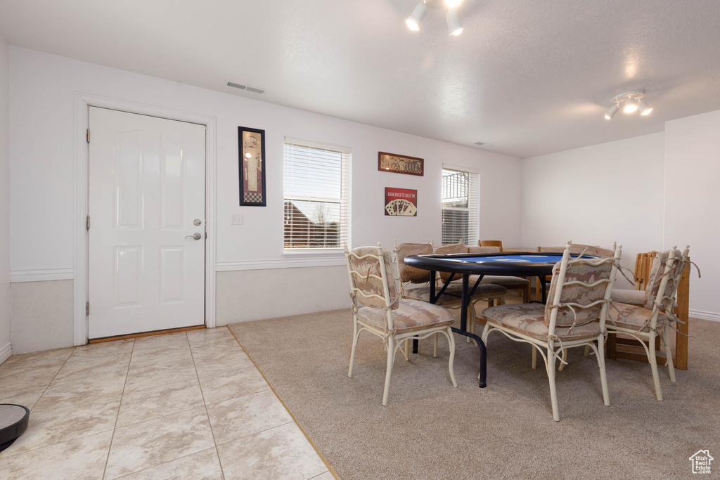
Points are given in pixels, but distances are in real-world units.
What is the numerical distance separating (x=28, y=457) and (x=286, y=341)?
170cm

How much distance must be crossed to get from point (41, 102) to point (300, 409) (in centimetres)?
323

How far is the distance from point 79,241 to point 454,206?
16.0ft

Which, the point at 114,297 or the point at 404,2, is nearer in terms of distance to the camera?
the point at 404,2

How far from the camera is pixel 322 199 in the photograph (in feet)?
13.4

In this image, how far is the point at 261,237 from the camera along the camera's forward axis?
359 centimetres

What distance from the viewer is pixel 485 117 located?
4.00 metres

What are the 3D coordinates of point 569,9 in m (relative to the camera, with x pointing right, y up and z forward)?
(1.36, 1.50, 2.04)

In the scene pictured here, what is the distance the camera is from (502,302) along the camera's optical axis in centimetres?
301

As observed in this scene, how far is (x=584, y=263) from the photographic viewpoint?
157 cm

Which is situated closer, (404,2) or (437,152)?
(404,2)

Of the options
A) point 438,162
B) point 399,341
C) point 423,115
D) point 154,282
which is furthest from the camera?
point 438,162

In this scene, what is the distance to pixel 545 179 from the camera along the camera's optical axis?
5773mm

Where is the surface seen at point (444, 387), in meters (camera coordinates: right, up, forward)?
(0.53, -0.94, 1.99)

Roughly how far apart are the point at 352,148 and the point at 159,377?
3.26m

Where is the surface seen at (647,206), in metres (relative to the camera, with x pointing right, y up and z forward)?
(4.18, 0.48, 4.56)

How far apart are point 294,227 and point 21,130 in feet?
8.12

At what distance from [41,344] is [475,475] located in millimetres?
3421

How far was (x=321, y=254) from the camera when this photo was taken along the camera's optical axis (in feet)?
13.2

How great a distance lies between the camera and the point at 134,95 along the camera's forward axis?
2.93 m

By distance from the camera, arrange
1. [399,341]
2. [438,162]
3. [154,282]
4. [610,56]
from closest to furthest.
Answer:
[399,341] < [610,56] < [154,282] < [438,162]

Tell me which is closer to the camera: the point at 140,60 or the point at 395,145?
the point at 140,60

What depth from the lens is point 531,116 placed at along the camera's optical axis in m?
3.92
